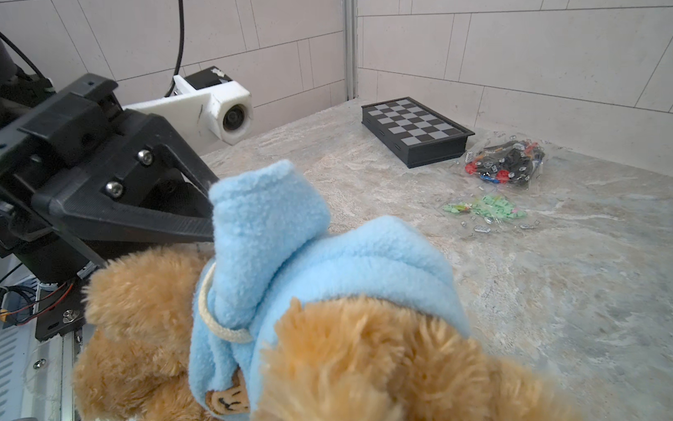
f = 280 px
From the camera's viewpoint, the closer of the surface at column 351, row 197 and the surface at column 141, row 226 is the surface at column 141, row 226.
Of the surface at column 365, row 150 and the surface at column 131, row 168, nearest the camera position is the surface at column 131, row 168.
The camera depth at the surface at column 536, row 273 is 33 cm.
The surface at column 131, row 168 lies at a distance from the surface at column 526, row 280 of about 37 cm.
